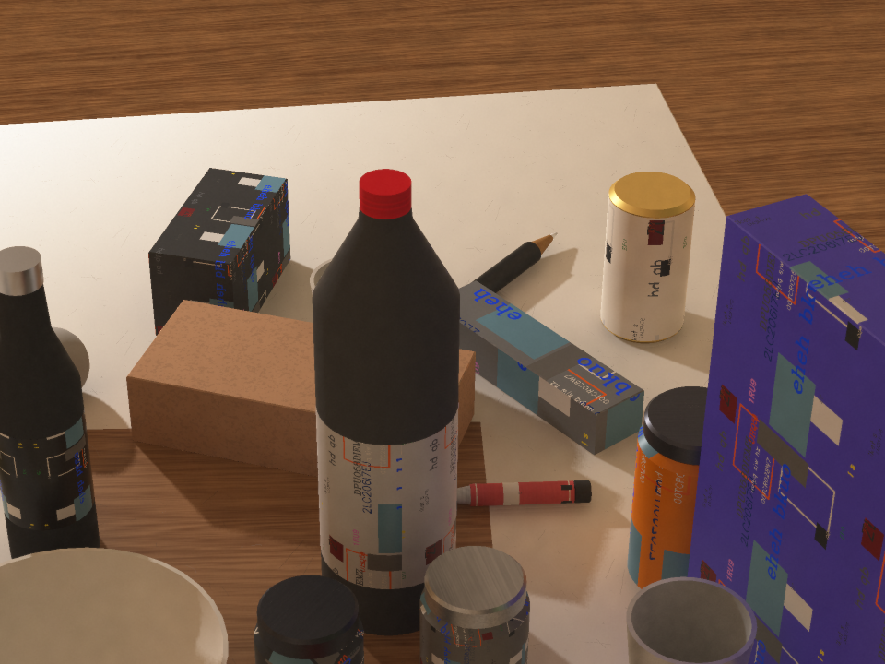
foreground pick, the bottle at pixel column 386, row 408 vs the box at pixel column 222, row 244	The bottle.
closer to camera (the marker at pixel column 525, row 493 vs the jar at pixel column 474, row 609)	The jar.
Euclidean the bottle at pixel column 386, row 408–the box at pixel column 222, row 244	0.4m.
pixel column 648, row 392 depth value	1.5m.
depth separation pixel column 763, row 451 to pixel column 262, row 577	0.2m.
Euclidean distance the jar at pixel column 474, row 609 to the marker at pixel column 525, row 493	0.2m.
